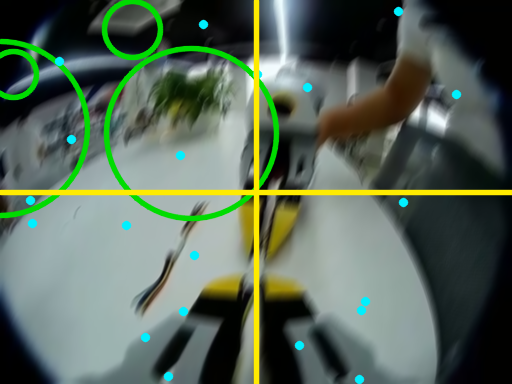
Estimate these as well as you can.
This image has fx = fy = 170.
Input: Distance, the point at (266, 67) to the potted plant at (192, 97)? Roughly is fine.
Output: About 5.57 m, straight-line.
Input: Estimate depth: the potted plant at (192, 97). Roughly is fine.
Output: Roughly 0.52 m from the viewpoint.
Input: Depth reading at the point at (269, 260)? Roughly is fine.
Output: The depth is 0.16 m.
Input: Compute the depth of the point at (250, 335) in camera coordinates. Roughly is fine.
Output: 0.09 m, roughly.
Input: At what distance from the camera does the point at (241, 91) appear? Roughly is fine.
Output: Looks like 4.88 m.
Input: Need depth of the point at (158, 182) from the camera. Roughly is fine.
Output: About 0.30 m from the camera.
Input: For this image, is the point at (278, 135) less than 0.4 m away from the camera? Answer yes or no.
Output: yes
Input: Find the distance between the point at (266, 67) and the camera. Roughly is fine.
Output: I'd say 4.33 m.
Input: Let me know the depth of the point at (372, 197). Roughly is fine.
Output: 0.25 m, roughly.
